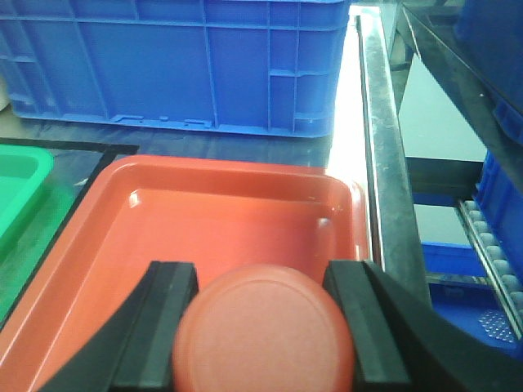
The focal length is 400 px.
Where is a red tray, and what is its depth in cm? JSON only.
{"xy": [221, 216], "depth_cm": 40.2}
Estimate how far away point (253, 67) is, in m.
0.432
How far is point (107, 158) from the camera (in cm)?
47.4
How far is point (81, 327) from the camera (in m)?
0.321
